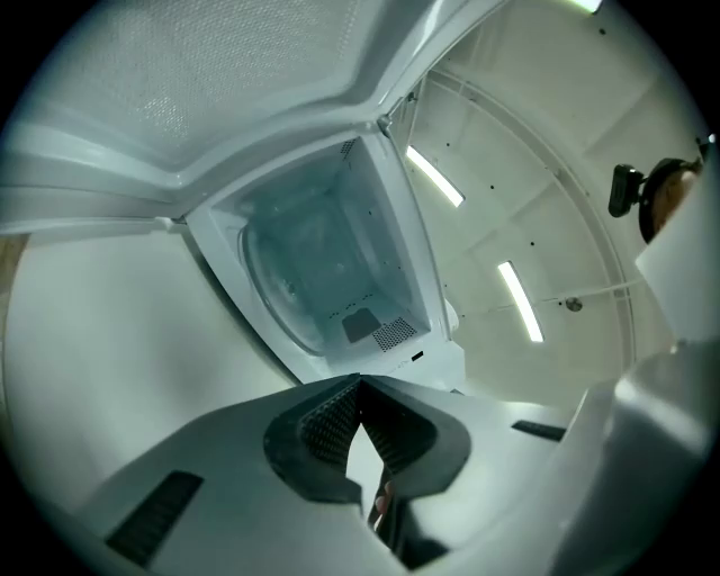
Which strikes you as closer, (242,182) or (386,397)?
(386,397)

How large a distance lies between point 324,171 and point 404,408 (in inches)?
12.23

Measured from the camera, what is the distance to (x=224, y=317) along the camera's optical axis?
0.514 feet

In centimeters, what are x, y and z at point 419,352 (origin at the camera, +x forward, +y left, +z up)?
(26.2, -9.2, -10.6)

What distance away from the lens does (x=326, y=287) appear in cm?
45.0

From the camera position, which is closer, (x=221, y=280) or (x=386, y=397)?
(x=386, y=397)

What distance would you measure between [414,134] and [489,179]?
1.792 m

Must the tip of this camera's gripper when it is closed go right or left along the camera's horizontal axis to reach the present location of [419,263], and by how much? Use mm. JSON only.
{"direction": "right", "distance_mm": 66}

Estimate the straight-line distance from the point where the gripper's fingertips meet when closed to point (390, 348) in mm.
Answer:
166

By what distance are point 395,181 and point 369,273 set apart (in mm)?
299

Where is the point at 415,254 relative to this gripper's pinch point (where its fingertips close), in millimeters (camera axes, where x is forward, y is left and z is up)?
(100, -60, 97)

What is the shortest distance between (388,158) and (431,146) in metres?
3.986

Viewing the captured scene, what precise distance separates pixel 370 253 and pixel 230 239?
0.321 meters

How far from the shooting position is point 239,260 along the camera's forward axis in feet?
0.503

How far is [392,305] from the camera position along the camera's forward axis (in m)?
0.364

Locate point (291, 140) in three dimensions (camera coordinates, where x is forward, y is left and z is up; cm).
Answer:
(11.5, 6.3, 13.1)

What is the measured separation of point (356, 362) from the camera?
0.881ft

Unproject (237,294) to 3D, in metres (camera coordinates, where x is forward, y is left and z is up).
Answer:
(0.154, 0.131, -0.006)

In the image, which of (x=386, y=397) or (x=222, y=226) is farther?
(x=222, y=226)

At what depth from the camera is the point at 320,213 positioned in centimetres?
40.5

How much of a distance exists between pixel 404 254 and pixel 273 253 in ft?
0.837

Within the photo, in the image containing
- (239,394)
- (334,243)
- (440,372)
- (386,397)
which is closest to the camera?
(386,397)

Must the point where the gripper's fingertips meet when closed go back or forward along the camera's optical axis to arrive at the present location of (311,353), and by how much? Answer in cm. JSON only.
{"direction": "forward", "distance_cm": 10.8}

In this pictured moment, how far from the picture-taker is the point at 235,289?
0.153 m

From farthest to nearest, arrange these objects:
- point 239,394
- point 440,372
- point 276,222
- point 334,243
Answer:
point 334,243
point 276,222
point 440,372
point 239,394

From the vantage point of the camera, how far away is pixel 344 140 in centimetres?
14.8

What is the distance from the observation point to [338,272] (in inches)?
17.86
